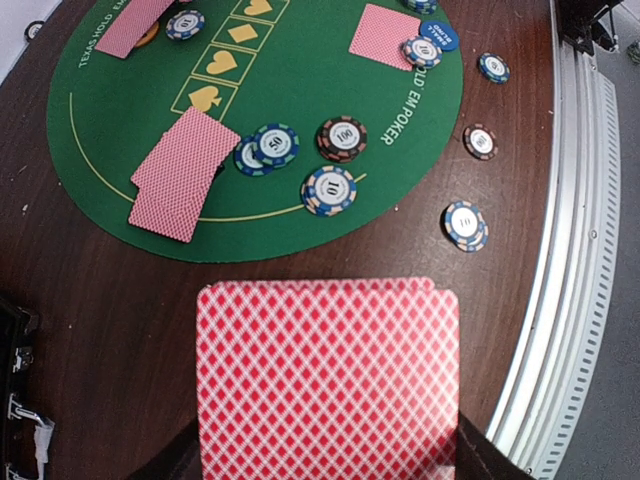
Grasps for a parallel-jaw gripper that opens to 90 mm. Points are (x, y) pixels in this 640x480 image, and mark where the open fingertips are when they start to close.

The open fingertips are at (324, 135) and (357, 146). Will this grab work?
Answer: No

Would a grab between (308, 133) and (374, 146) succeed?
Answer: Yes

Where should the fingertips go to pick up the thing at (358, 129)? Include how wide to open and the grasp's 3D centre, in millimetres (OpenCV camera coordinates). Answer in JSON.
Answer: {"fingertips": [[305, 131], [375, 151]], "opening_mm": 65, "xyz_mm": [11, -97, 289]}

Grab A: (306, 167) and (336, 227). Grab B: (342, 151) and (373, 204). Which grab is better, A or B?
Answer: A

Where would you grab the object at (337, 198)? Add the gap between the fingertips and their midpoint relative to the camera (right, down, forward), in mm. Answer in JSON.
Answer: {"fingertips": [[290, 182], [363, 204]], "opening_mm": 65, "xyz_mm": [-1, -48, 282]}

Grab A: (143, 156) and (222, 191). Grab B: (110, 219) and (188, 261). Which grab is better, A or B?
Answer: A

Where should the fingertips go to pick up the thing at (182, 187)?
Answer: [[142, 157], [223, 190]]

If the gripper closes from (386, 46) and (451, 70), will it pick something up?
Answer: Yes

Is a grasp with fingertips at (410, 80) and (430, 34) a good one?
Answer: Yes

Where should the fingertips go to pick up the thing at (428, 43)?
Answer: [[394, 43], [445, 69]]

